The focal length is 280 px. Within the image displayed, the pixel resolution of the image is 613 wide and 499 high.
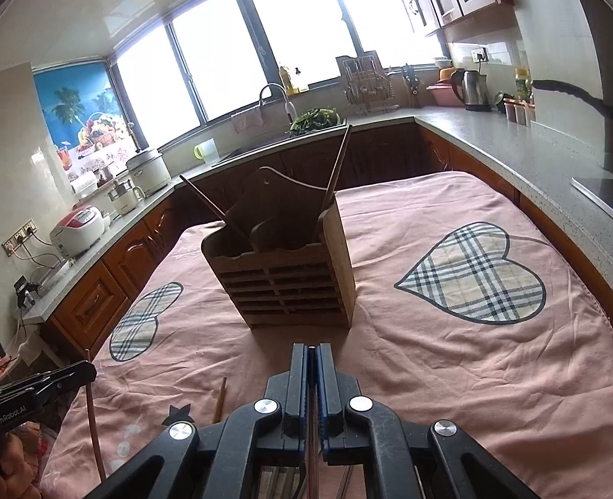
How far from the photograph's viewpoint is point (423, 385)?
0.706 feet

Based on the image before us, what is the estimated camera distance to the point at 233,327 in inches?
14.58

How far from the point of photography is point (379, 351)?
26.8 cm

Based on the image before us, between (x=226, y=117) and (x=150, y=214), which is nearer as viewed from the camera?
(x=150, y=214)

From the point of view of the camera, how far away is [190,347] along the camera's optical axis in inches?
14.08

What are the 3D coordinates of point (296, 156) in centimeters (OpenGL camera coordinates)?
(-5.1, 49.0, -139.3)

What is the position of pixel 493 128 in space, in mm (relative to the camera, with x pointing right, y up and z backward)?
(634, 438, -725)

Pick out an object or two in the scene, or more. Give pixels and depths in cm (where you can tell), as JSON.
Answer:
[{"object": "slatted wooden utensil holder", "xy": [289, 282], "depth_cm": 29.5}, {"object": "thin dark chopstick", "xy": [312, 461]}]

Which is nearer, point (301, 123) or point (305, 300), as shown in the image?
point (305, 300)

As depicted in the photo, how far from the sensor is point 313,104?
1704 mm

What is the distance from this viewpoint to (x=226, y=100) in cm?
194.8

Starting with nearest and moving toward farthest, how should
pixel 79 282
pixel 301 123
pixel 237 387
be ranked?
1. pixel 237 387
2. pixel 79 282
3. pixel 301 123

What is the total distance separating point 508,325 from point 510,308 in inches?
0.99

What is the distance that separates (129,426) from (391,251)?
0.459 meters

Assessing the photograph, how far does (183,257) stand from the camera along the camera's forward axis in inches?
25.15

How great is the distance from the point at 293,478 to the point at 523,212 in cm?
53.5

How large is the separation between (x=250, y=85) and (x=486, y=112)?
167.0 cm

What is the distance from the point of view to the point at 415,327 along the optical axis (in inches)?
10.98
